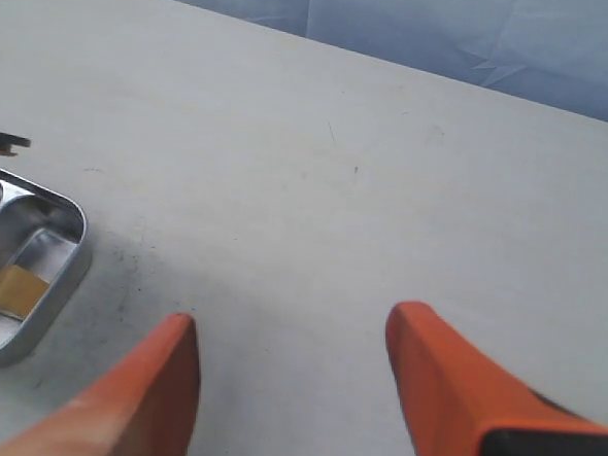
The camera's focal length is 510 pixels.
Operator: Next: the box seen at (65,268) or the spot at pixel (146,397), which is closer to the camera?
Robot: The spot at pixel (146,397)
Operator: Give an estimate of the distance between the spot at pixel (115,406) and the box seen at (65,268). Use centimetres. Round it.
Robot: 36 cm
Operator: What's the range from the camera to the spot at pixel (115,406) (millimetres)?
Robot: 79 mm
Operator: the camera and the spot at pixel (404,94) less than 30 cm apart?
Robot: Nope
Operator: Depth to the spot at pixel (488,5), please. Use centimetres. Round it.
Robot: 61 cm
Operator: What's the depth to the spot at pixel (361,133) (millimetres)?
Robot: 581 mm
